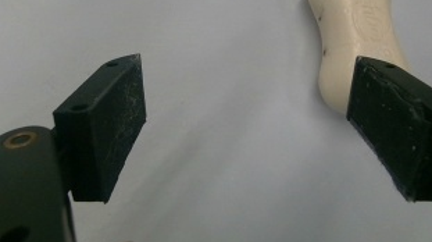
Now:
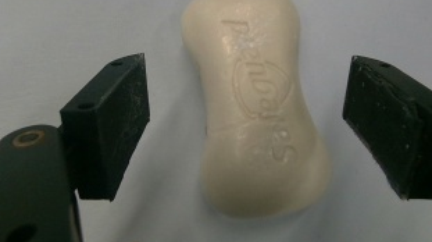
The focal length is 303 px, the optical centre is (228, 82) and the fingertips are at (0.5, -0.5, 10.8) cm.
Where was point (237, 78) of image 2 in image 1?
[355, 14]
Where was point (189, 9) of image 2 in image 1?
out of view
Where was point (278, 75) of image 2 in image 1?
[382, 16]
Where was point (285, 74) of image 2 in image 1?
[387, 16]
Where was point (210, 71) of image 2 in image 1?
[333, 9]
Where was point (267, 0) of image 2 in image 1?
out of view
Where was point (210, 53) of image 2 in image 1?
out of view
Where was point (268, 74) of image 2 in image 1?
[376, 14]
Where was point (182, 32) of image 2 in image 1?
out of view
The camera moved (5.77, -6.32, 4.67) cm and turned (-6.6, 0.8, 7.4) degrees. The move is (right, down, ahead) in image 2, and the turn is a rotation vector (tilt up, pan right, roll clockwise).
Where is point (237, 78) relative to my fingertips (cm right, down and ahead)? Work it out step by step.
In image 1: (355, 14)
Lens distortion: small
Corrected for the turn = (355, 14) rotated by (6.6, -0.8, -7.4) degrees = (342, -39)
Disparity in y = -39 - 78 = -117 px
Pixels from centre = -39 - 82 = -121 px
Depth = (focal length * move down - pixels from centre * move ahead) / disparity = (303 * (-6.32) - (-121) * 4.67) / (-117) = (-1914.96 - (-565.07)) / (-117) = -1349.89 / (-117) = 11.5 cm
Right of the camera = (x - centre x) * depth / focal length = (237 - 228) * 11.5 / 303 = 0.3 cm
Down from the camera = (y - centre y) * depth / focal length = (78 - 82) * 11.5 / 303 = -0.2 cm
From the fingertips = (right, down, depth) - fingertips = (0.3, -0.2, 11.5) - (0.5, -0.5, 10.8) = (-0.2, 0.3, 0.7) cm
If I closed now, would that point be between the fingertips? maybe
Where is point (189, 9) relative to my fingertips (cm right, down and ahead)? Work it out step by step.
In image 1: out of view, so can't triangulate
Depth ≈ 12.7 cm
Right of the camera = (x - centre x) * depth / focal length = (189 - 228) * 12.7 / 303 = -1.6 cm
Down from the camera = (y - centre y) * depth / focal length = (9 - 82) * 12.7 / 303 = -3.1 cm
From the fingertips = (right, down, depth) - fingertips = (-1.6, -3.1, 12.7) - (0.5, -0.5, 10.8) = (-2.1, -2.6, 1.9) cm
If I closed now, would that point be between the fingertips? no
